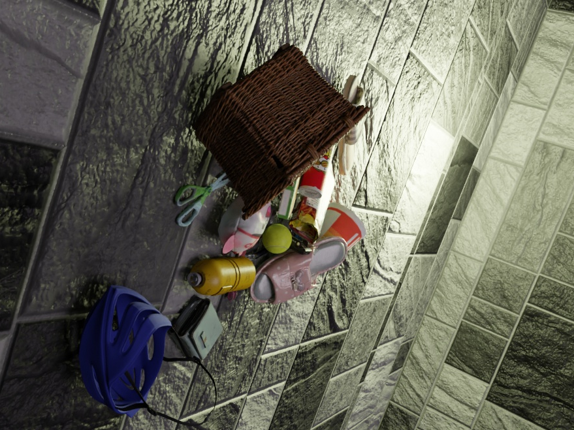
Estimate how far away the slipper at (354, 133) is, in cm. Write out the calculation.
Opposite edges: (356, 76), (346, 175)
Real size across the view ~ 23.7 cm
Apparent size = sqrt((356 - 346)**2 + (175 - 76)**2) = 100 px
Focal length ~ 600 px
Depth = focal length * real size / apparent size = 600 * 23.7 / 100 = 142.2 cm
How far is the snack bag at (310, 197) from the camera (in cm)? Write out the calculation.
Opposite edges: (327, 153), (296, 249)
Real size across the view ~ 22.9 cm
Apparent size = sqrt((327 - 296)**2 + (249 - 153)**2) = 101 px
Depth = focal length * real size / apparent size = 600 * 22.9 / 101 = 136.0 cm
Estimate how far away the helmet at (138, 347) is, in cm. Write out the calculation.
Opposite edges: (86, 321), (208, 419)
Real size across the view ~ 24.4 cm
Apparent size = sqrt((208 - 86)**2 + (419 - 321)**2) = 156 px
Depth = focal length * real size / apparent size = 600 * 24.4 / 156 = 93.8 cm
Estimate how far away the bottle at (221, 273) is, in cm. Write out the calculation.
Opposite edges: (186, 279), (256, 272)
Real size across the view ~ 13.6 cm
Apparent size = sqrt((256 - 186)**2 + (279 - 272)**2) = 70 px
Depth = focal length * real size / apparent size = 600 * 13.6 / 70 = 116.6 cm
